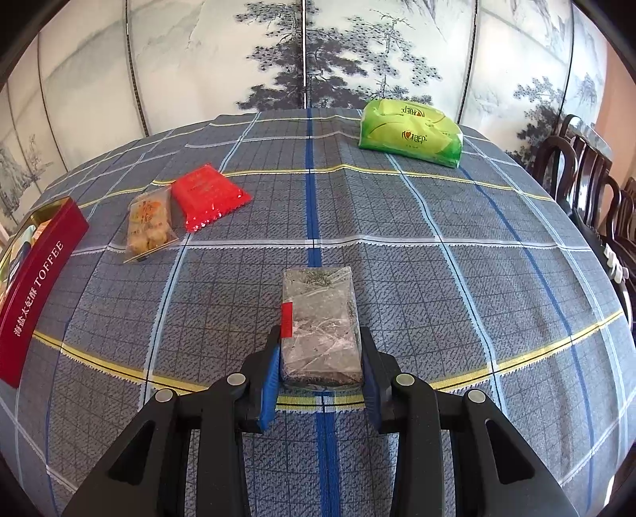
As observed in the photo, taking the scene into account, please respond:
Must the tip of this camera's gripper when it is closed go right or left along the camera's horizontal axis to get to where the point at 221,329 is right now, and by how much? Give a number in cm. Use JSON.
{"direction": "left", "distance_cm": 5.9}

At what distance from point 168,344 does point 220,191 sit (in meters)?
0.142

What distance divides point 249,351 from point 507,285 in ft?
0.628

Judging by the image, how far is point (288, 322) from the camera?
0.353ft

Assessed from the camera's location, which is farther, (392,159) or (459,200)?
(392,159)

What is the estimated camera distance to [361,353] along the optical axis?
0.323 ft

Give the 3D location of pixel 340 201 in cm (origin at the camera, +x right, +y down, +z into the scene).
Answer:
(1.8, -5.9, 20.8)

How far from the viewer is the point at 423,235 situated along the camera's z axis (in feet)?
0.603

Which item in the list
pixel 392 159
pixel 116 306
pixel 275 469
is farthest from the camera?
pixel 392 159

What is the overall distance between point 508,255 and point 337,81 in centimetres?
58.2

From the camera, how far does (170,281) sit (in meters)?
0.154

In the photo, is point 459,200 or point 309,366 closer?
point 309,366

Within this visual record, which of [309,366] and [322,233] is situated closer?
[309,366]

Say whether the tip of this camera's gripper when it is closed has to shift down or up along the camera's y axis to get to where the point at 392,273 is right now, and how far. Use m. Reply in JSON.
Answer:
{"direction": "up", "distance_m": 0.034}

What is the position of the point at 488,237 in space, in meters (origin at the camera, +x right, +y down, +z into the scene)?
(0.156, -0.030, 0.186)

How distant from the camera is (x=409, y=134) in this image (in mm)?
249

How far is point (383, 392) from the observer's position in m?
0.074

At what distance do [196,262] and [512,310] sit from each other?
0.781ft

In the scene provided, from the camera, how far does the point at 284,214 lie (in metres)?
0.198

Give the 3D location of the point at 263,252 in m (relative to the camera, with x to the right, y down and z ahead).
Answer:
(-0.039, -0.012, 0.170)

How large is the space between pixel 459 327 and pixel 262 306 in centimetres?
12.3

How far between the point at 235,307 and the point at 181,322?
38mm

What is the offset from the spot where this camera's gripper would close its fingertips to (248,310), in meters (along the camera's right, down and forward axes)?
(-0.043, -0.012, 0.012)

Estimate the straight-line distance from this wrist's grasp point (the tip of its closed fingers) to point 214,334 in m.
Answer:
0.062

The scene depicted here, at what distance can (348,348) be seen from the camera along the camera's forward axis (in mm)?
99

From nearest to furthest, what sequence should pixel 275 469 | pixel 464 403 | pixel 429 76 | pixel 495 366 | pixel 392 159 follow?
pixel 464 403, pixel 275 469, pixel 495 366, pixel 392 159, pixel 429 76

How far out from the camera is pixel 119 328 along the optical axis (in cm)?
12.6
